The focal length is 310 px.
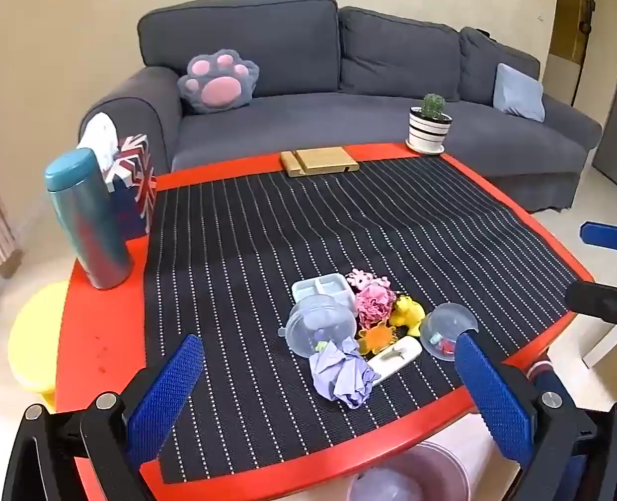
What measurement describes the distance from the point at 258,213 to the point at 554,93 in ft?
12.654

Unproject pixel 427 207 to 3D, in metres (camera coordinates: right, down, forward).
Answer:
(0.187, -0.068, 0.453)

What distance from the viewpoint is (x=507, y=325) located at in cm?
28.5

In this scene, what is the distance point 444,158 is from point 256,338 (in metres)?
0.564

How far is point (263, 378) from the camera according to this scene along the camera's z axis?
0.812 ft

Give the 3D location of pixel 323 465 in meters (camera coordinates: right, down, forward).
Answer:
(0.009, 0.163, 0.191)

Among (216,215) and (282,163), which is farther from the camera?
(282,163)

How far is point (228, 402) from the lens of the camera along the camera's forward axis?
229mm

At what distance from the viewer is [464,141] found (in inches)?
34.37

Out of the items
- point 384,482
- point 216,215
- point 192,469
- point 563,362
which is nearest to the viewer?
point 192,469

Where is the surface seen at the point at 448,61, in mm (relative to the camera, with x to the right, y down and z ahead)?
(662, -919, 1160)

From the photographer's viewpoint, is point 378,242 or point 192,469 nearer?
point 192,469

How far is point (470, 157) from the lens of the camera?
0.904 m

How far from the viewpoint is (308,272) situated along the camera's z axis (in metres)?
0.344

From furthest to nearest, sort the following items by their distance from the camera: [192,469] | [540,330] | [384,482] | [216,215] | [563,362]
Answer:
[563,362]
[384,482]
[216,215]
[540,330]
[192,469]

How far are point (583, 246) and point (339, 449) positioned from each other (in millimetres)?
1713

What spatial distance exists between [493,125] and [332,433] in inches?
48.92

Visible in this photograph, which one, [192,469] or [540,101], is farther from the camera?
[540,101]

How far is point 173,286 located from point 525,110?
1.842 m

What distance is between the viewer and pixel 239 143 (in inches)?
28.12

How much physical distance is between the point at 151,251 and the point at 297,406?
269 millimetres

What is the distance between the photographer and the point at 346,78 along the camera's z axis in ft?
3.799

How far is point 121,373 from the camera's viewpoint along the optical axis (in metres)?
0.237
